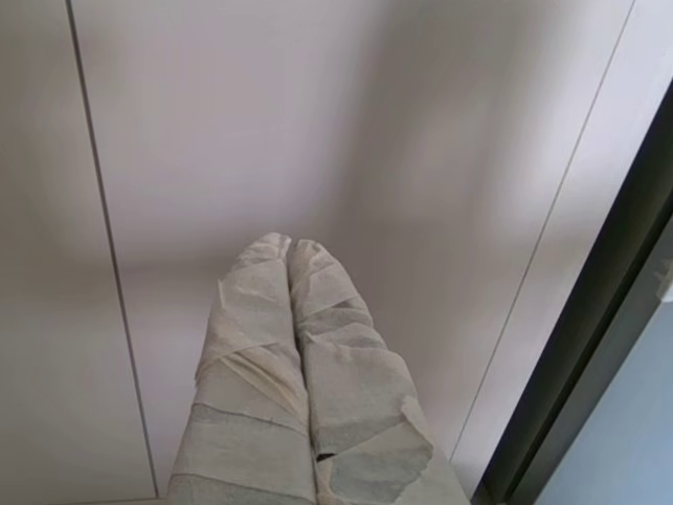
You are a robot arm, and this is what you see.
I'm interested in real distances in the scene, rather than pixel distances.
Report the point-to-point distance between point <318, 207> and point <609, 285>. approx. 14.5 inches
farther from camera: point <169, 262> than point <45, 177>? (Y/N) Y
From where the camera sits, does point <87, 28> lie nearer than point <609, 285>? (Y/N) Y
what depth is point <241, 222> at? approx. 27.4 inches
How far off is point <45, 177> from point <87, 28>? approx. 5.9 inches
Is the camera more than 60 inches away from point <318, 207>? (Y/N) N
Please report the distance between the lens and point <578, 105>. approx. 27.2 inches
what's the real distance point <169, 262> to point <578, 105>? approx. 16.5 inches
